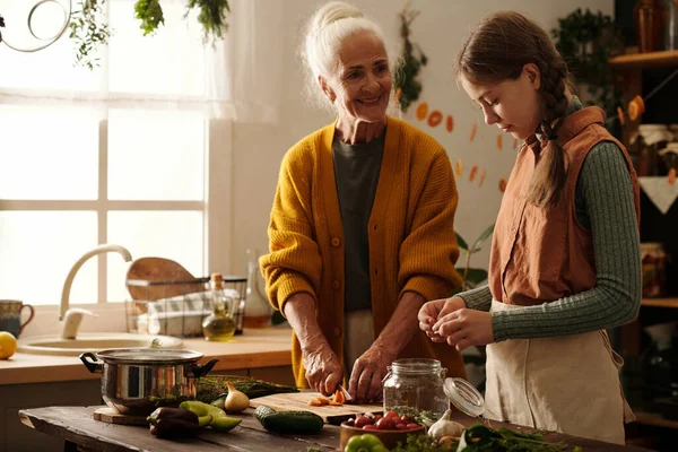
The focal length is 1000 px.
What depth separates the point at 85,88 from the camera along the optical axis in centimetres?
362

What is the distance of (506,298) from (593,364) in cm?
21

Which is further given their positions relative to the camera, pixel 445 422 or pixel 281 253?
pixel 281 253

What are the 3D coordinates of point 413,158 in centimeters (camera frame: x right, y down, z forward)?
(19, -17, 250)

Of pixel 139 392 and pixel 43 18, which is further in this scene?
pixel 43 18

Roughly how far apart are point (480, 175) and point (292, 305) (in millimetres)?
2220

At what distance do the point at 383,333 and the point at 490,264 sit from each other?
385 millimetres

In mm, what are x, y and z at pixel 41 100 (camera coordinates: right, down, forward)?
(-1031, -436, 3457)

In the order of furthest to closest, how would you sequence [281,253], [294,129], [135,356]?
1. [294,129]
2. [281,253]
3. [135,356]

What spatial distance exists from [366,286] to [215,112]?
59.2 inches

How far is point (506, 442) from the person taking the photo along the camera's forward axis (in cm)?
150

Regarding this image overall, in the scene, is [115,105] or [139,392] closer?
[139,392]

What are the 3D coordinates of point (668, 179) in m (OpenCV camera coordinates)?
(1.40, -0.20, 4.24)

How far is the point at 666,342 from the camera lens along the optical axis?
4.18 m

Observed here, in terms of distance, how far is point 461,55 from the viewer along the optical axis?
190 centimetres

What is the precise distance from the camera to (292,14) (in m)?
3.91

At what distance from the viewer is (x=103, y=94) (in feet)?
11.8

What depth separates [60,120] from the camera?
11.8ft

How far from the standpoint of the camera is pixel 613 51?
457cm

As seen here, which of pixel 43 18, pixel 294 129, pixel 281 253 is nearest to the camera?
pixel 281 253

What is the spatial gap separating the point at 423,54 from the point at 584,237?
8.40ft

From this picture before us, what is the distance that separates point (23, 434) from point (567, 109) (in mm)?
1835

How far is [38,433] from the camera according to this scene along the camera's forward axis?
9.43ft
